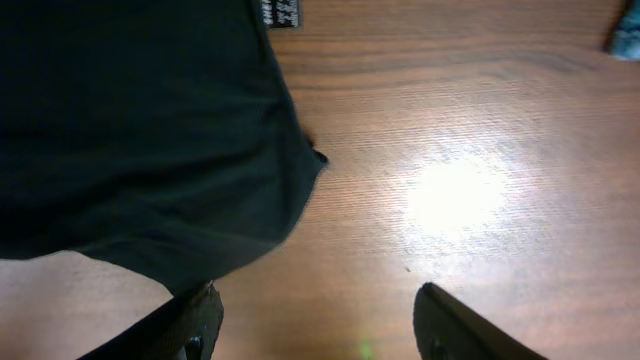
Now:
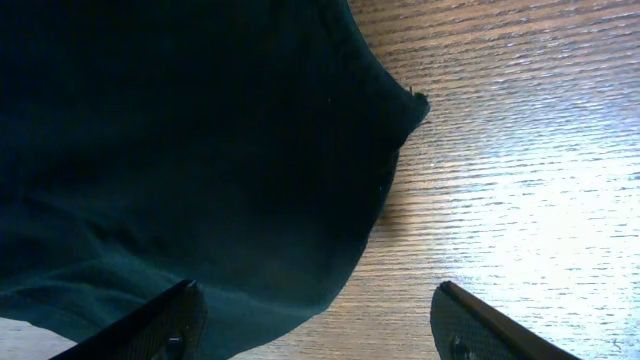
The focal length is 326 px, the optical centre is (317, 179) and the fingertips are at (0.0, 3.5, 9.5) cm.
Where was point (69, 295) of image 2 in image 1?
[136, 245]
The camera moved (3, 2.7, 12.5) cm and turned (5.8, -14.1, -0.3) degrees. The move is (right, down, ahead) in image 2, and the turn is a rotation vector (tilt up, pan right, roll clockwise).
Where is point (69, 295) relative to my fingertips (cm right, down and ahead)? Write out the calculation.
In image 1: (136, 245)
Lens distortion: small
With the camera's turn undone = (136, 245) rotated by (-5.8, 14.1, 0.3) degrees = (227, 271)
Disparity in x = 227 - 69 = 158 px
Pixels from centre = 227 - 317 = -90 px
Depth = (focal length * move right - pixels from centre * move ahead) / disparity = (326 * 3 - (-90) * 12.5) / 158 = (978 - (-1125)) / 158 = 2103 / 158 = 13.3 cm
Right of the camera ~ -10.3 cm
Down from the camera ~ 4.8 cm
Offset = (right, down, depth) - fingertips = (-10.3, 4.8, 13.3) - (0.0, 3.5, 9.5) = (-10.3, 1.3, 3.8) cm
Between the fingers? no
